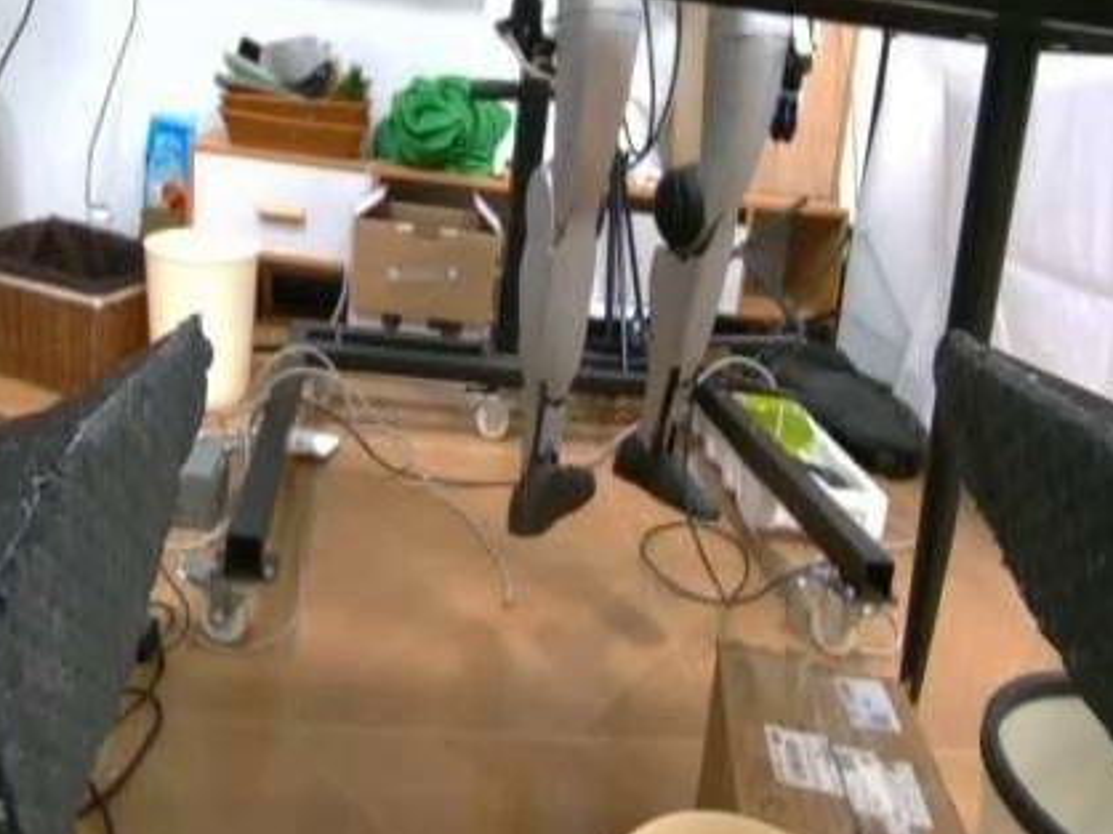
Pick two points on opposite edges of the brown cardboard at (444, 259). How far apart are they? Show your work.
Physical size ≈ 36.7 cm
Edges: (351, 250), (497, 264)
Size in pixels = √((497 − 351)² + (264 − 250)²) = 147 px
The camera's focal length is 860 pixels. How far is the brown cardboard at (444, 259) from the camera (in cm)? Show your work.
Distance = focal length × physical size / size in pixels = 860 × 36.7 / 147 = 214.7 cm
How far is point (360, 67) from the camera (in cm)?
236.5
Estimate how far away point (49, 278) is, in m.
1.87
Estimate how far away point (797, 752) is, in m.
0.85
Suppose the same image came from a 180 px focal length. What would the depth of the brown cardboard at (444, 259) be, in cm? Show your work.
Distance = focal length × physical size / size in pixels = 180 × 36.7 / 147 = 44.9 cm
